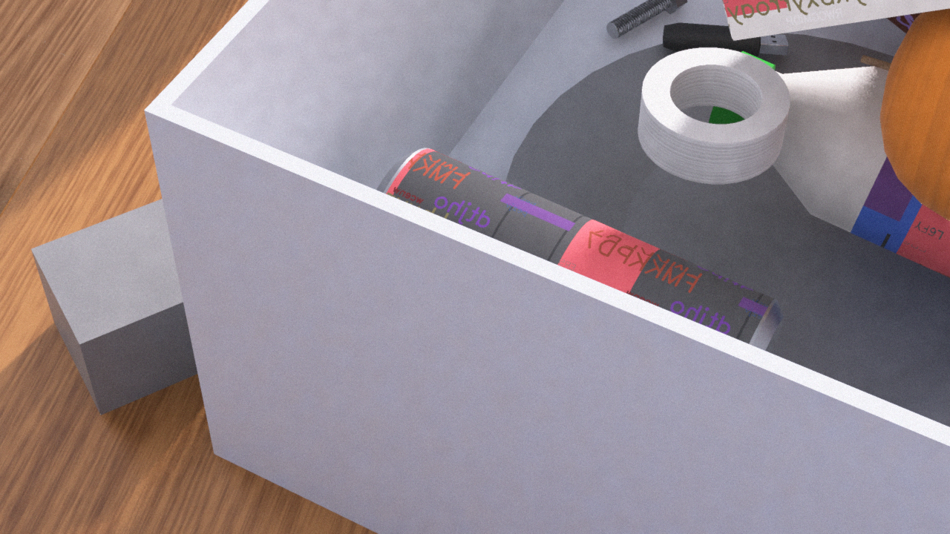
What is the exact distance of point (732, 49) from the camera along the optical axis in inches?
24.99

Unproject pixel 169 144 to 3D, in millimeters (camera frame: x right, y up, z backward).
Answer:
(-82, 33, -407)

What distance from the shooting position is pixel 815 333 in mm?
565

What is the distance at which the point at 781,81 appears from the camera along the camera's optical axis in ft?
1.732

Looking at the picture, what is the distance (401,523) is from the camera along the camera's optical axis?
0.500 m

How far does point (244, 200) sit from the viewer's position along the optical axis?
0.409 meters

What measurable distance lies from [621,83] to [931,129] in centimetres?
19.5

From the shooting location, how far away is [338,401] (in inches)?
18.22

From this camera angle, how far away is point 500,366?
15.98 inches

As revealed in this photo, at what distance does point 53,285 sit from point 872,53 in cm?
35.3

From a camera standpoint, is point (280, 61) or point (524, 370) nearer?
point (524, 370)

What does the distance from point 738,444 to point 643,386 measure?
0.091 feet

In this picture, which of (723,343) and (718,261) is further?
(718,261)

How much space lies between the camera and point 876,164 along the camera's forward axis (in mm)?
527

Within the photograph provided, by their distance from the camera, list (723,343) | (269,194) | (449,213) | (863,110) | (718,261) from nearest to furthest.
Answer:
(723,343), (269,194), (449,213), (863,110), (718,261)

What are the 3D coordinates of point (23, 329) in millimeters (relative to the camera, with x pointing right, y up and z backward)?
(-169, -23, -565)

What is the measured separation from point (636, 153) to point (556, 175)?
1.51 inches
